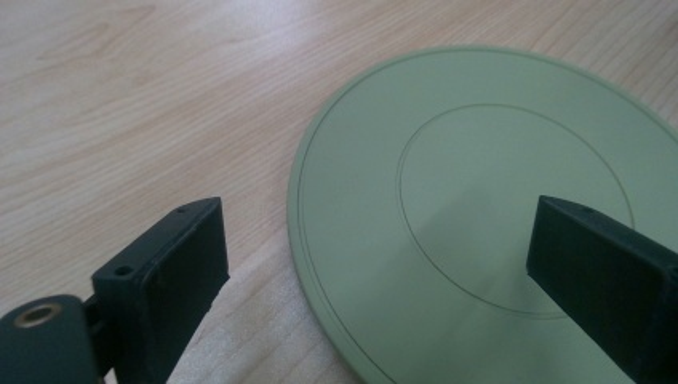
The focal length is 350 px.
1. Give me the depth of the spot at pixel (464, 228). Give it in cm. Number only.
12.0
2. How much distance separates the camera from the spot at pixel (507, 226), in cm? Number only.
12.1
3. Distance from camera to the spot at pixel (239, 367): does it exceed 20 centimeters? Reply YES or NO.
NO.
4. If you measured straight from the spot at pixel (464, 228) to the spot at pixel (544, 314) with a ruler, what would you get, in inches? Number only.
1.4
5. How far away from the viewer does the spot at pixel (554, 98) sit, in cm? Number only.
14.9
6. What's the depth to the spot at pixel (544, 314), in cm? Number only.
10.8
